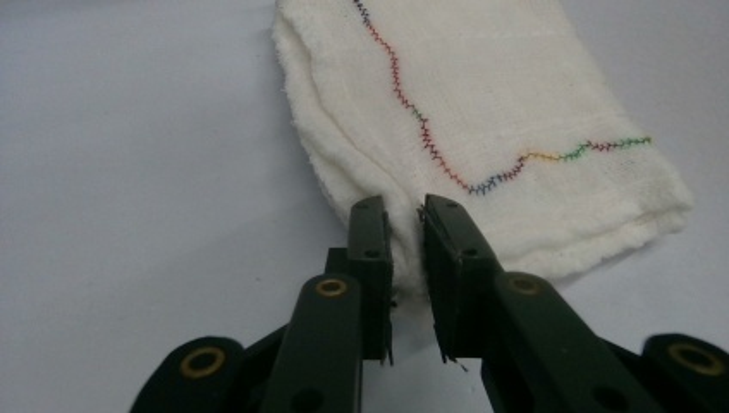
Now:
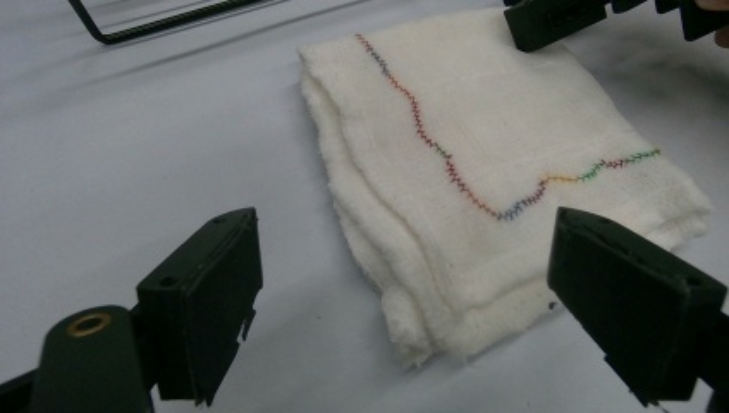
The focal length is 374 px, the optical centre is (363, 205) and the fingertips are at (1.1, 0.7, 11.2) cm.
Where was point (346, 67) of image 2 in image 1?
[323, 11]
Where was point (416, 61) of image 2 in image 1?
[403, 14]
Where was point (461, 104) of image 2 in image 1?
[446, 65]
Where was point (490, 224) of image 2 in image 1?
[460, 197]
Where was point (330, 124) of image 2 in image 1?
[300, 70]
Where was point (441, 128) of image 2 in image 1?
[420, 88]
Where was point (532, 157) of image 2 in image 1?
[514, 130]
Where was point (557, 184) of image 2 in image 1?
[537, 162]
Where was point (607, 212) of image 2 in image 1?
[583, 197]
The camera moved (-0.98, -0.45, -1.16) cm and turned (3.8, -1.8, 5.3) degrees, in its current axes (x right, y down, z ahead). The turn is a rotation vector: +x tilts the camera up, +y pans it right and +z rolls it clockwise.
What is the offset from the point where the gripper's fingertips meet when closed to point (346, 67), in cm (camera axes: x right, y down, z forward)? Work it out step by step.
In image 1: (323, 11)
Lens distortion: small
Without the rotation = (323, 11) rotated by (-3.8, 1.8, -5.3) degrees = (320, 46)
Parallax in x = 320 - 346 = -26 px
Pixels from centre = 320 - 363 = -43 px
Depth = (focal length * move right - pixels from centre * move ahead) / parallax = (374 * (-0.98) - (-43) * (-1.16)) / (-26) = (-366.52 - 49.88) / (-26) = -416.4 / (-26) = 16.0 cm
Right of the camera = (x - centre x) * depth / focal length = (346 - 363) * 16.0 / 374 = -0.7 cm
Down from the camera = (y - centre y) * depth / focal length = (67 - 205) * 16.0 / 374 = -5.9 cm
From the fingertips = (right, down, depth) - fingertips = (-0.7, -5.9, 16.0) - (1.1, 0.7, 11.2) = (-1.8, -6.6, 4.8) cm
Between the fingers? no
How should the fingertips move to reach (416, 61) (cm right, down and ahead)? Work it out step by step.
In image 1: (403, 14)
Lens distortion: small
Without the rotation = (403, 14) rotated by (-3.8, 1.8, -5.3) degrees = (397, 40)
Parallax in y = 40 - 61 = -21 px
Pixels from centre = 40 - 205 = -165 px
Depth = (focal length * move down - pixels from centre * move ahead) / parallax = (374 * (-0.45) - (-165) * (-1.16)) / (-21) = (-168.3 - 191.4) / (-21) = -359.7 / (-21) = 17.1 cm
Right of the camera = (x - centre x) * depth / focal length = (416 - 363) * 17.1 / 374 = 2.4 cm
Down from the camera = (y - centre y) * depth / focal length = (61 - 205) * 17.1 / 374 = -6.6 cm
From the fingertips = (right, down, depth) - fingertips = (2.4, -6.6, 17.1) - (1.1, 0.7, 11.2) = (1.3, -7.3, 5.9) cm
Between the fingers? no
